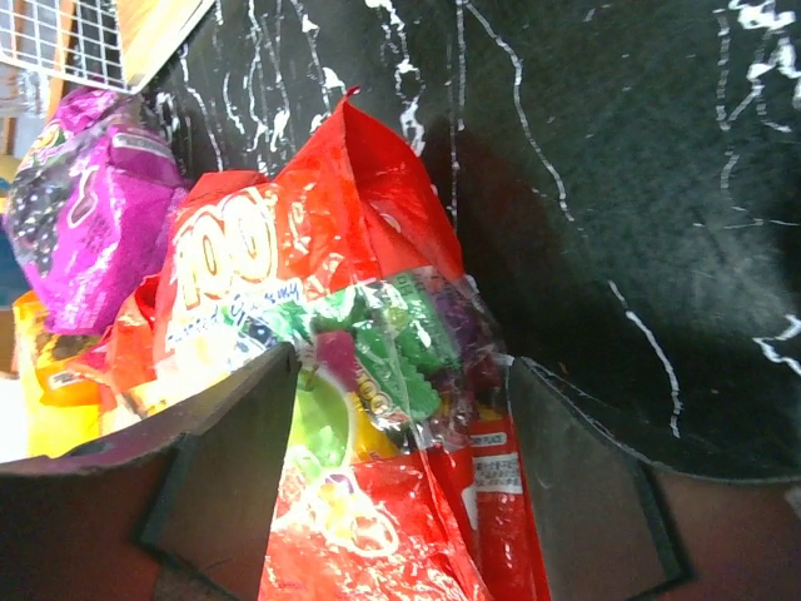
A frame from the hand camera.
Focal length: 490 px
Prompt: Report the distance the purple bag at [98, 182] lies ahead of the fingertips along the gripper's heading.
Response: approx. 6in

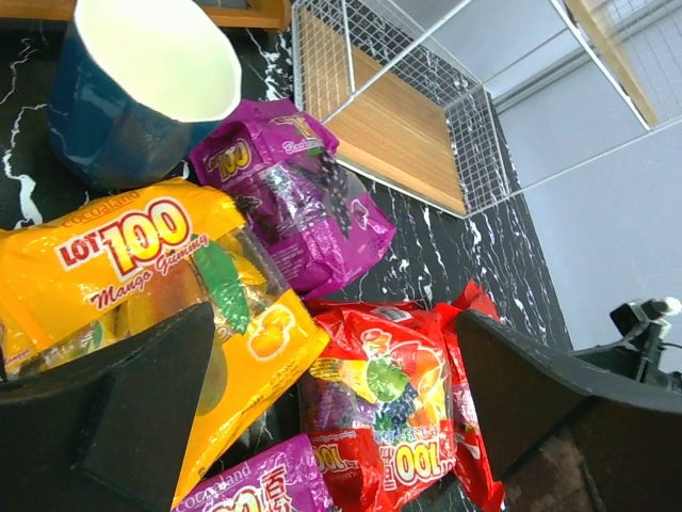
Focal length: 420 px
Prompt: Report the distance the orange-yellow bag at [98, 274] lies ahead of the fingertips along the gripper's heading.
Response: approx. 2in

